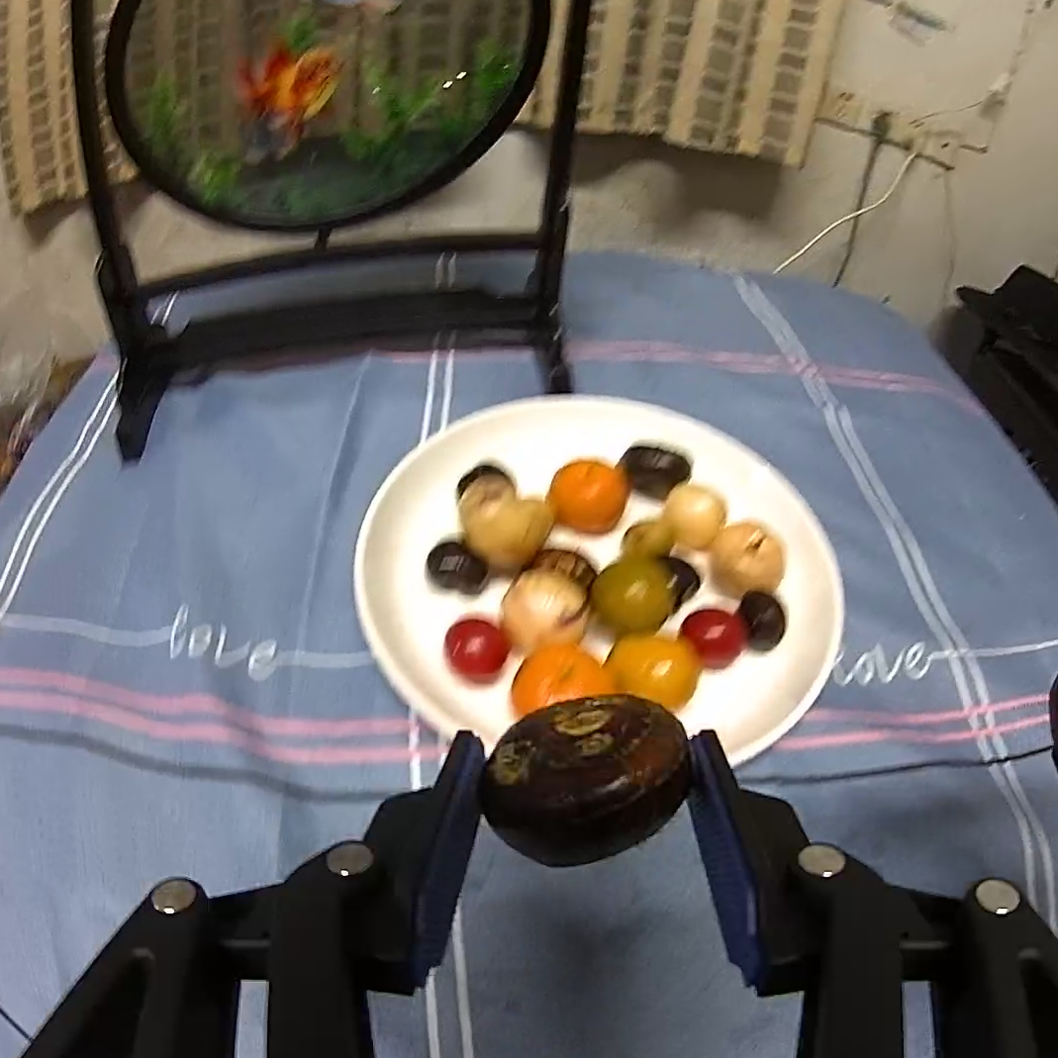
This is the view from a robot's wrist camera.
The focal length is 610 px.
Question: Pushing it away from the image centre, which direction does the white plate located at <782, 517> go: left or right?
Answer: right

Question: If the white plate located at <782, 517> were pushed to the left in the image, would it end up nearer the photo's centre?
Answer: yes

